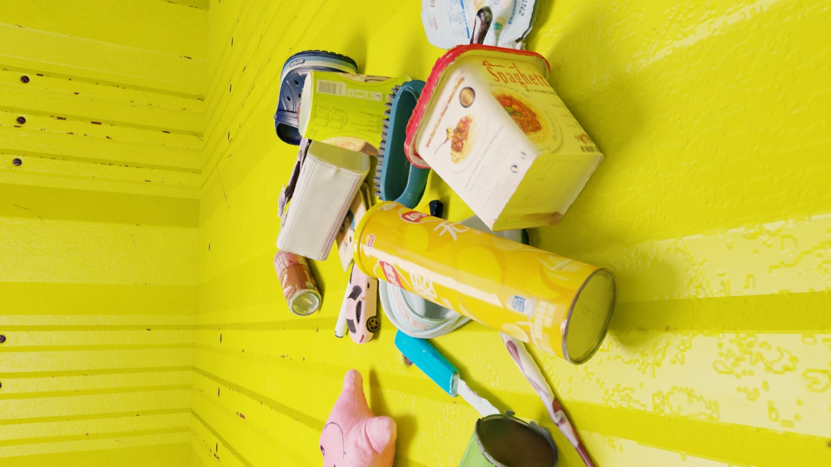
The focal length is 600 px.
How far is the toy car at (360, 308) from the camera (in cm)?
80.7
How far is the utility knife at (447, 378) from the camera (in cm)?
61.5
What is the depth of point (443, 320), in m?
0.55
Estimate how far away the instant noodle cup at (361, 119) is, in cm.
73.4
